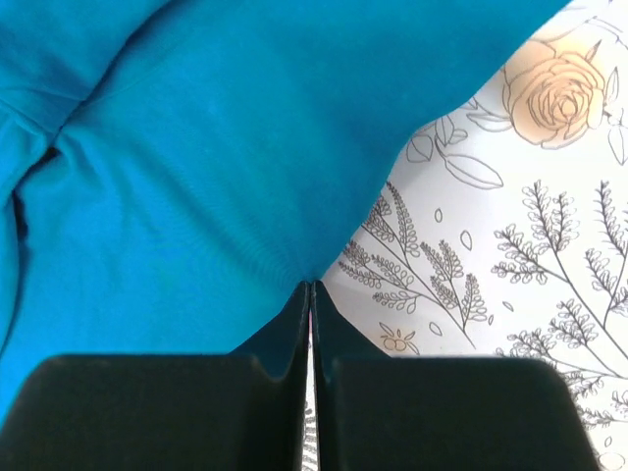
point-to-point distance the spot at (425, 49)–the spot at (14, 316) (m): 0.215
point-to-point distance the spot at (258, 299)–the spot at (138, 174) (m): 0.066
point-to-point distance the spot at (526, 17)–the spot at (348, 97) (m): 0.053
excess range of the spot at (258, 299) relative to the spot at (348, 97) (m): 0.034
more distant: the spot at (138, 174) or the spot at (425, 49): spot at (138, 174)
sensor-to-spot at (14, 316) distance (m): 0.186
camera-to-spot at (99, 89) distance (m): 0.138
